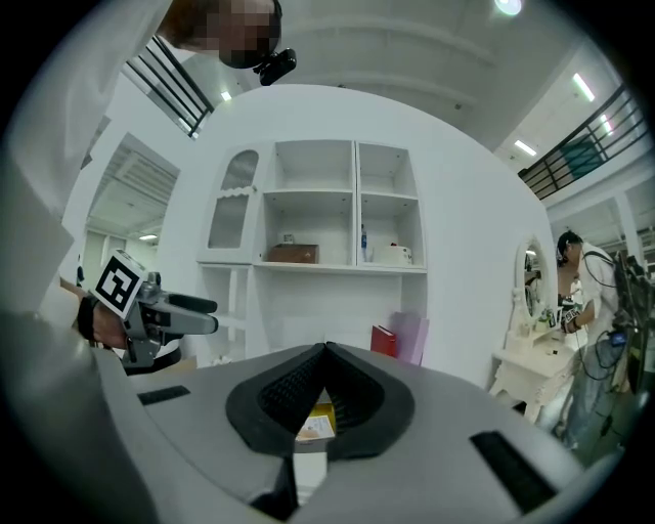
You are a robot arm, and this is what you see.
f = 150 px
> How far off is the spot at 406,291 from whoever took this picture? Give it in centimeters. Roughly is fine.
71 cm
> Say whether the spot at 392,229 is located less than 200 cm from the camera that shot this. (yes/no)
yes
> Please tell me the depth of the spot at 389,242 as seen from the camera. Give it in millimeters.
807 mm
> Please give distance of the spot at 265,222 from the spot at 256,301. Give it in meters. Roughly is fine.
0.34 m
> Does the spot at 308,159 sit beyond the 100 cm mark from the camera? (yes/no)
no
